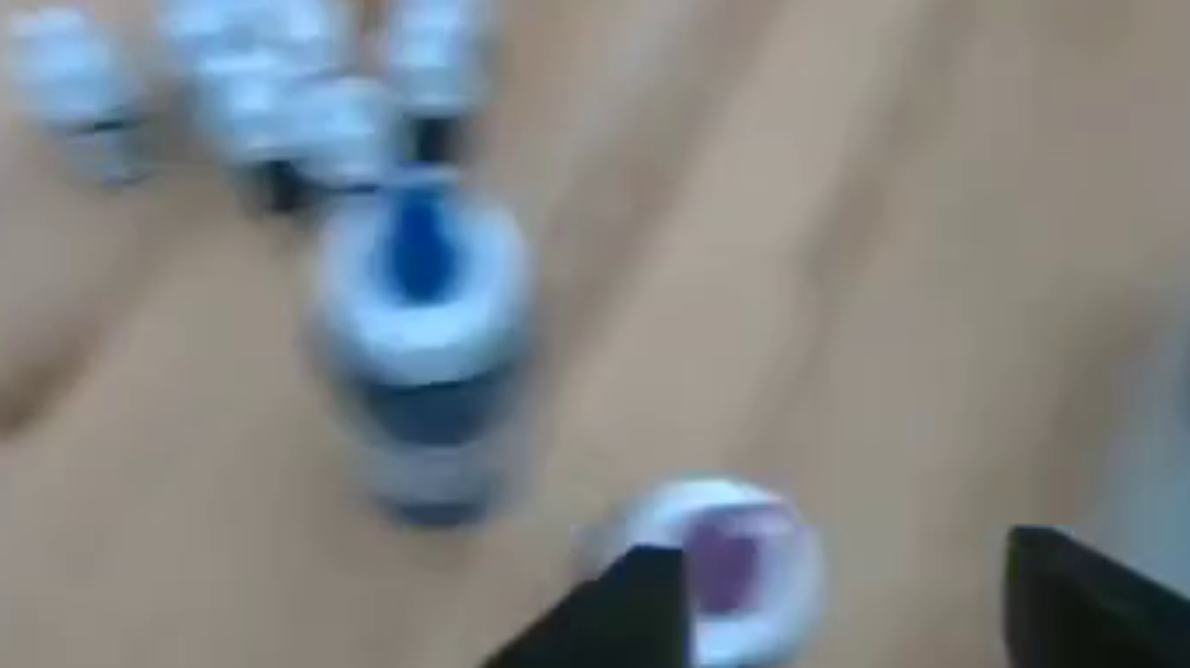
- In the camera image, is it false that the white cap at <75, 78> isn't on the blue bottle at <425, 253>'s left?
= yes
- Approaching the blue bottle at <425, 253> to sweep it apart from the white cap at <75, 78>: come at it from the right or left, in camera terms?
= left
